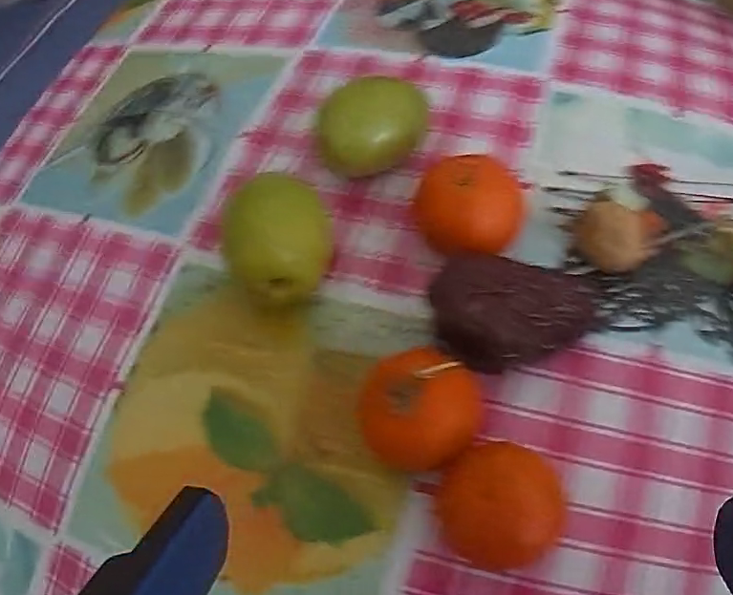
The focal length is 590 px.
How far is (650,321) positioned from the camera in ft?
0.608

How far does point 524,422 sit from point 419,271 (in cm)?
6.6

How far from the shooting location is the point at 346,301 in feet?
0.678

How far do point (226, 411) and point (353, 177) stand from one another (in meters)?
0.098

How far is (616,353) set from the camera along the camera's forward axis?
18.2cm

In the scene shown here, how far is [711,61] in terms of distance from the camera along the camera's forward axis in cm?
23.9

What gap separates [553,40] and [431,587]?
0.806 ft

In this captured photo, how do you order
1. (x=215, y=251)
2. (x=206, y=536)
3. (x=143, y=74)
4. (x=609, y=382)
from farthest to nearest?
(x=143, y=74) > (x=215, y=251) > (x=609, y=382) > (x=206, y=536)

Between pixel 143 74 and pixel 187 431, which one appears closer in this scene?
pixel 187 431

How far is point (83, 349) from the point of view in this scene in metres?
0.214

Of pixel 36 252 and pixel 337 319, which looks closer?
pixel 337 319

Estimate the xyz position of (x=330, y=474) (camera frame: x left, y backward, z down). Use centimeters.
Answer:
(1.2, -17.7, 5.5)

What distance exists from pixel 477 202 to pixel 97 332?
6.02 inches

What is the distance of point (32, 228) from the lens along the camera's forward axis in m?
0.252

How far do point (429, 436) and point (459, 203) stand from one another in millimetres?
77

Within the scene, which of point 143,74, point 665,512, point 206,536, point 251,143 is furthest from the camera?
point 143,74

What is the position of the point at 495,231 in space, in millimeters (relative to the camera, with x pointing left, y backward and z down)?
(-42, -187, -22)

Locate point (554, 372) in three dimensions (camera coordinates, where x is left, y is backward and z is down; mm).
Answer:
(-61, -182, 25)

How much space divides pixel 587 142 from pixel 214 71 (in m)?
0.189

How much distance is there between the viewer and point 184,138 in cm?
26.2

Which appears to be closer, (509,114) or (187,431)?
(187,431)

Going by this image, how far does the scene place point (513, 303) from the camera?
16.7 centimetres

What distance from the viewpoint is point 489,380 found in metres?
0.185
